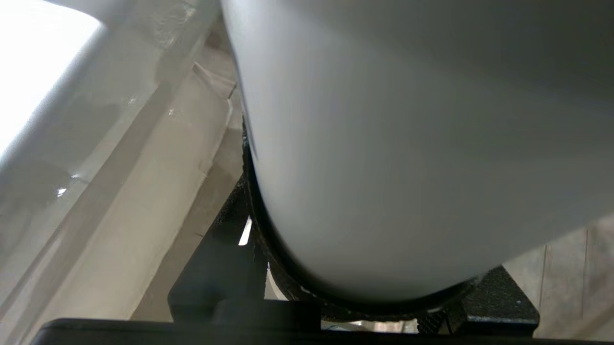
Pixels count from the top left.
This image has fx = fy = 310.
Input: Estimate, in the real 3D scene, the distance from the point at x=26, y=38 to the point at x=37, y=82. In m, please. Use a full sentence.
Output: Measured in 3D, the distance from the point at x=26, y=38 to the point at x=37, y=82 is 0.011 m.
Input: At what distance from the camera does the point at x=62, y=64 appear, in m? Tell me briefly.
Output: The point at x=62, y=64 is at a depth of 0.083 m.
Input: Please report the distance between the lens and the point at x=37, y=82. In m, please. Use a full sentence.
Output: The distance between the camera and the point at x=37, y=82 comes out to 0.080 m.
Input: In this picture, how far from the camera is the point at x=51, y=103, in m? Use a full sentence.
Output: In this image, the depth of the point at x=51, y=103 is roughly 0.082 m.
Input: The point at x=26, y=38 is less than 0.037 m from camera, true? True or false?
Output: False.
